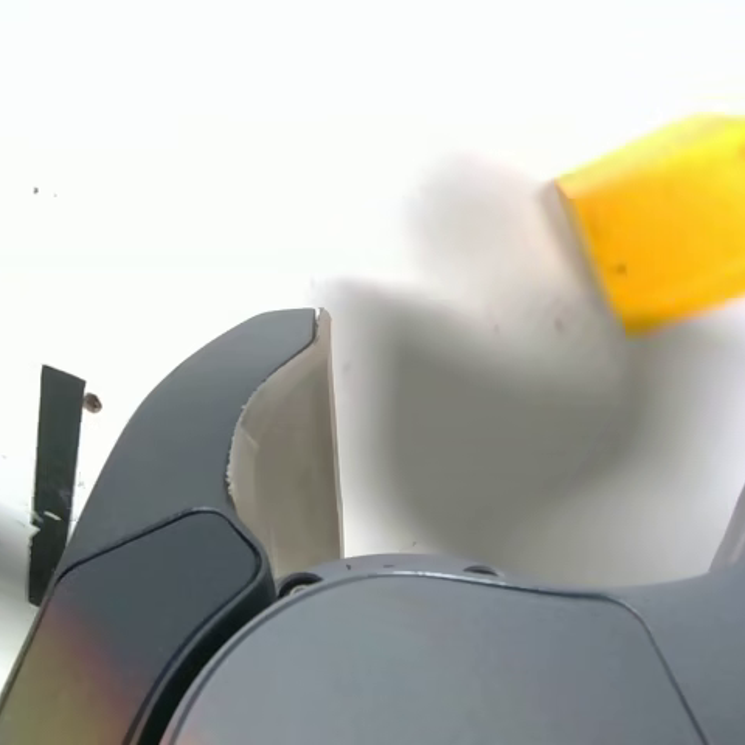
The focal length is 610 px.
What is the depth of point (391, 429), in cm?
23.0
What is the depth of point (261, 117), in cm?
19.2
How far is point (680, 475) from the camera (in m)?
0.21
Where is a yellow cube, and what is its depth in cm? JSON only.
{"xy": [677, 213], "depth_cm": 14.5}
